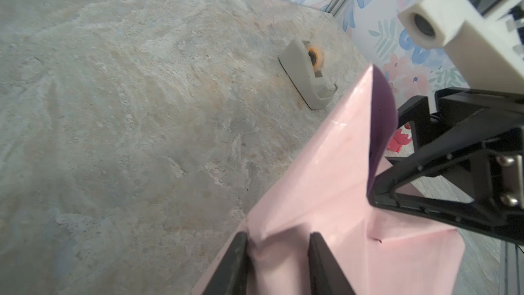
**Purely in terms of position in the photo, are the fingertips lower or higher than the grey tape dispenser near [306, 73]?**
lower

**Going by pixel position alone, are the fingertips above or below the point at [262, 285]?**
above

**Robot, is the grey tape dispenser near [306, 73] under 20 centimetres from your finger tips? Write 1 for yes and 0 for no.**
0

